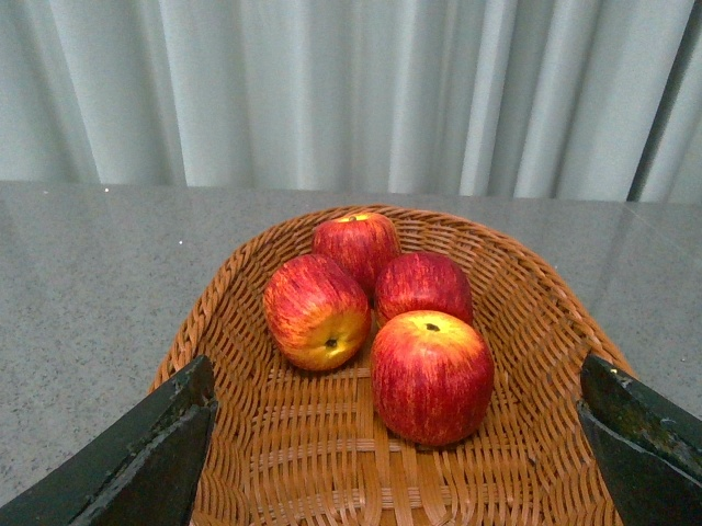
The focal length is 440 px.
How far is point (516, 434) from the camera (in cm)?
25.3
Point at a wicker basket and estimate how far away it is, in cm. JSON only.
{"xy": [236, 279], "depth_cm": 30.3}
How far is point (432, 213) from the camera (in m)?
0.391
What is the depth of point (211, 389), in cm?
9.4
